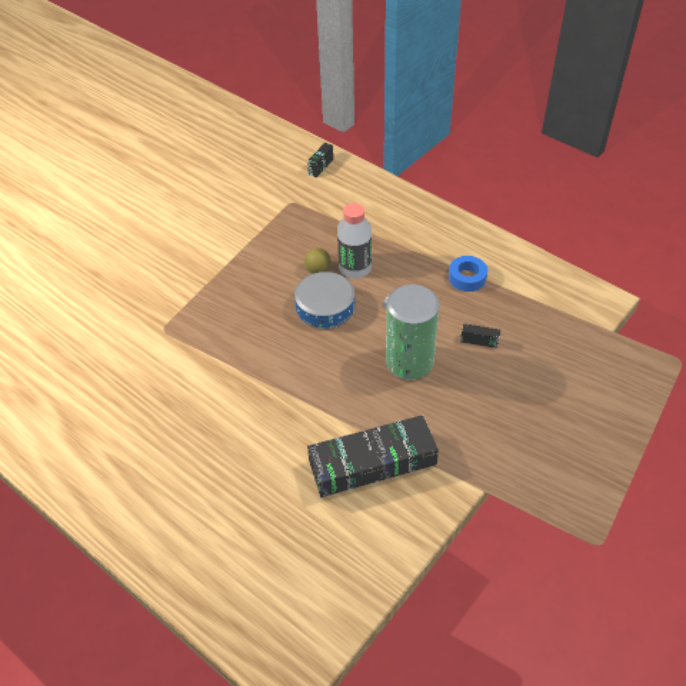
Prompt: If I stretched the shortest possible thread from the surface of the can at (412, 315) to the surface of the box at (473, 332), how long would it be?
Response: 1.8 inches.

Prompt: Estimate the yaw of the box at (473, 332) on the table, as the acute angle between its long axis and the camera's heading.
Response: 74 degrees.

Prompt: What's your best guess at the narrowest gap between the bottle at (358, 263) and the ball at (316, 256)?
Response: 0.4 inches.

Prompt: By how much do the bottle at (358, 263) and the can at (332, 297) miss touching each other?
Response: 1.1 inches.

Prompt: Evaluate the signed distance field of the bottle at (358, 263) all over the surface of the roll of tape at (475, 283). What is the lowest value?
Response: 4.6 inches.

